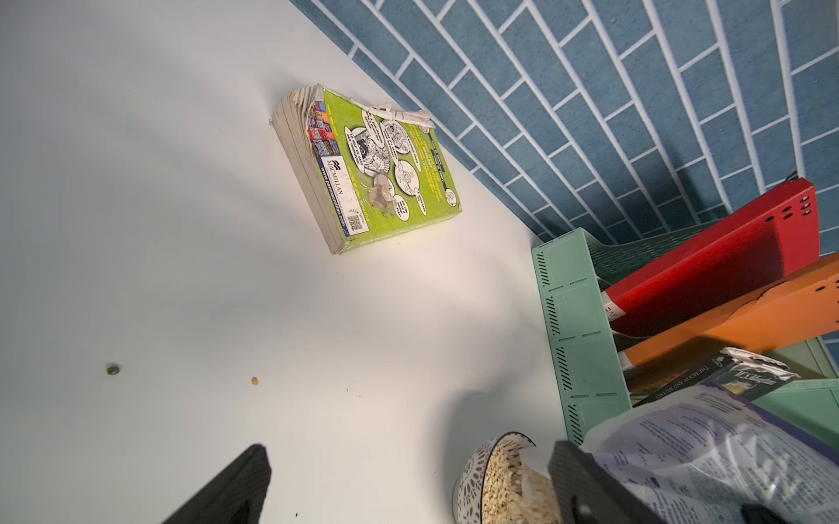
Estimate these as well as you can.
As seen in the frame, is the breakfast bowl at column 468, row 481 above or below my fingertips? Below.
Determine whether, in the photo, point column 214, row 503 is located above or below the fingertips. Below.
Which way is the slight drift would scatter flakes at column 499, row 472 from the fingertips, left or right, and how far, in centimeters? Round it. Right by 8 cm.
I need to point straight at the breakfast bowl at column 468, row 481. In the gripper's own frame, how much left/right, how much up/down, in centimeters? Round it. Right by 5 cm, down by 16 cm.
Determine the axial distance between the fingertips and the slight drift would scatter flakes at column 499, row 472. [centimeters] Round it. ~9 cm.
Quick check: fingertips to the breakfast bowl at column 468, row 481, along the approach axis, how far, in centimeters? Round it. ~9 cm.
